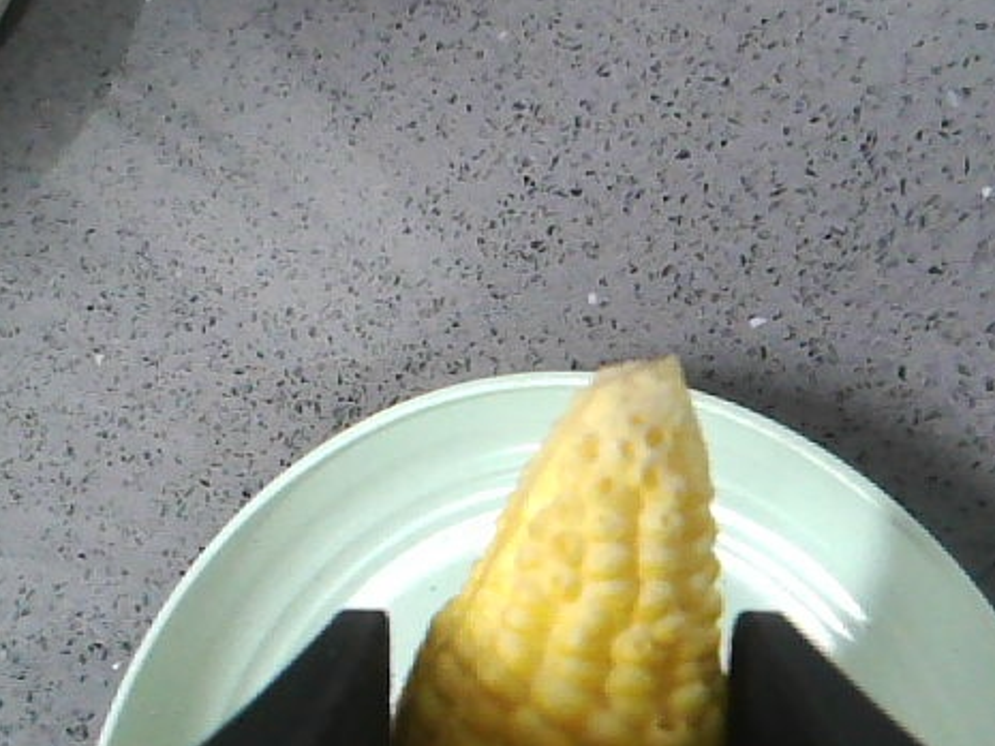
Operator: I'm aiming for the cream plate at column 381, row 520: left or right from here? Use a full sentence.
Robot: Horizontally, the cream plate at column 381, row 520 is offset from the gripper to the left.
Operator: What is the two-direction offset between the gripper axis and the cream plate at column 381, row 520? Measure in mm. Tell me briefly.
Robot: Go 38 millimetres left and 29 millimetres down.
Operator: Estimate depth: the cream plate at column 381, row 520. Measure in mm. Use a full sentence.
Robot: The cream plate at column 381, row 520 appears at a camera distance of 224 millimetres.
